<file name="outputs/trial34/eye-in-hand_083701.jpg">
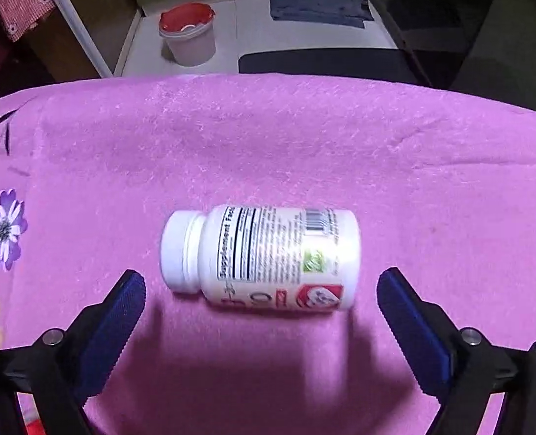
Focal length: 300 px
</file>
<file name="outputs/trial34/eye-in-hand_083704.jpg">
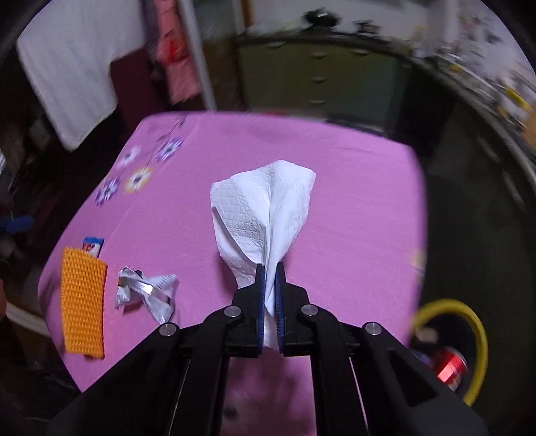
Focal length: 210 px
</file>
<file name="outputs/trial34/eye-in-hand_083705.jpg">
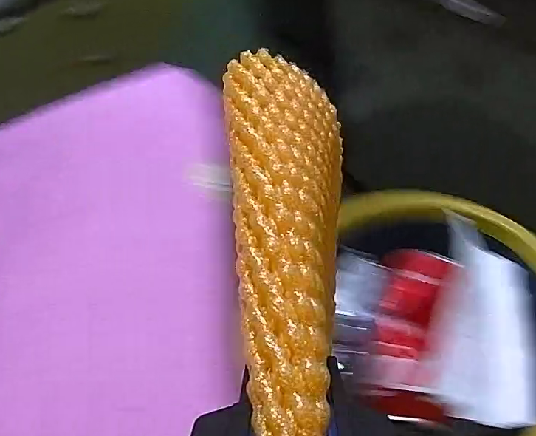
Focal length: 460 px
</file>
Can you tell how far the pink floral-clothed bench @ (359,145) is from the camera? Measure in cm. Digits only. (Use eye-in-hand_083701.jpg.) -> 16.0
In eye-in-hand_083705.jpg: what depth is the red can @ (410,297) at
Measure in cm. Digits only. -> 26.7
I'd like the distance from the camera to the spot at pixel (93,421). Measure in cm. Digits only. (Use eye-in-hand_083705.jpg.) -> 20.8
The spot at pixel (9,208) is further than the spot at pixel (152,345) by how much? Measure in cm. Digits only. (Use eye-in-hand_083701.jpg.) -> 3.0
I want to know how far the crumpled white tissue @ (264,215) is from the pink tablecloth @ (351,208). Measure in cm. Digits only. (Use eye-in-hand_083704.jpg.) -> 14.9
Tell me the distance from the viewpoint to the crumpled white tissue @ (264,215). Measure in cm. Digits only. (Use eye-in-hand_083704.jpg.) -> 13.2
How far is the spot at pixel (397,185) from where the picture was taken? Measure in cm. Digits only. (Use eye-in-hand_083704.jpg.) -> 24.5
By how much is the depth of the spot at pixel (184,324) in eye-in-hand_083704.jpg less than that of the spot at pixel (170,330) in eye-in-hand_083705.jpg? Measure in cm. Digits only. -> 6.5
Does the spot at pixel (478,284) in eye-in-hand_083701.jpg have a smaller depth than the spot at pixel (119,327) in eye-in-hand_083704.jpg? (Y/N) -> Y.
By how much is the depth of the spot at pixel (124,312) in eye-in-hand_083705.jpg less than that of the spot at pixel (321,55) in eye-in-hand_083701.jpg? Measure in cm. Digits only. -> 87.7
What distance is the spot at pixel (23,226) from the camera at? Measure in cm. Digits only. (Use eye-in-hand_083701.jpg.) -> 17.0
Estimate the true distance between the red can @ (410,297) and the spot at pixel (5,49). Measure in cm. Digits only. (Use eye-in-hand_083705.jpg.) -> 188.0
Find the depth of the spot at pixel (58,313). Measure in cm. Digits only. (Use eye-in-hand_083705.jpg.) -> 27.0
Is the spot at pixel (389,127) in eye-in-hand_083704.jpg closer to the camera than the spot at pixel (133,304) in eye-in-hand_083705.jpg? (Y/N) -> N.
